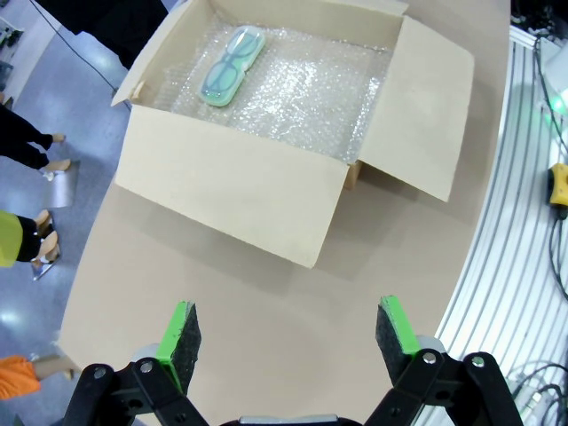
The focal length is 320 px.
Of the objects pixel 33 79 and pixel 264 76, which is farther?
pixel 33 79

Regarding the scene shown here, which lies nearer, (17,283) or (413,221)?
(413,221)

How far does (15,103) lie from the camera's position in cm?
218.5

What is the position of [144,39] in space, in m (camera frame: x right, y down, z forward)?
(-0.491, -0.627, 0.937)

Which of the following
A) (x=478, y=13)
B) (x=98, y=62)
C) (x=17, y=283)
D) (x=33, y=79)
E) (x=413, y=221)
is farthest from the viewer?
(x=33, y=79)

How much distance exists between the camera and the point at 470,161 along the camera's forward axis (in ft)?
1.357

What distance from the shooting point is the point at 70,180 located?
67.36 inches

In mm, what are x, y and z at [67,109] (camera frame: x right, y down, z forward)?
(-1598, -801, 1911)

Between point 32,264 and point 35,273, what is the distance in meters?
0.074

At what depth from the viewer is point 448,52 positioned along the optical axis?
0.365m

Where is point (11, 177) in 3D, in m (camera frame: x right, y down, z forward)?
(-2.205, -0.323, 1.927)

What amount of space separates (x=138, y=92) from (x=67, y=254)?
1656 millimetres

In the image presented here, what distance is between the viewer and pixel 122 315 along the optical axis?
0.480 meters

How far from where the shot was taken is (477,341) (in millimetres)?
479

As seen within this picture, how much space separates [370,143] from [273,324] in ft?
0.884

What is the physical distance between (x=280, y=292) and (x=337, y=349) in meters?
0.111

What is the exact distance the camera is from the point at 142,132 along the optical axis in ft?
1.430

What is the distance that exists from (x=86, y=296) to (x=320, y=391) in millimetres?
438

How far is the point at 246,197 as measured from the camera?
1.270 feet

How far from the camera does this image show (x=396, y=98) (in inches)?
13.72

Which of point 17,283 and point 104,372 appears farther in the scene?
point 17,283

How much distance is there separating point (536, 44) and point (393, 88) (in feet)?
2.082

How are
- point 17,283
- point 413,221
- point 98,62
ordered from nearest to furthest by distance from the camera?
point 413,221 < point 17,283 < point 98,62
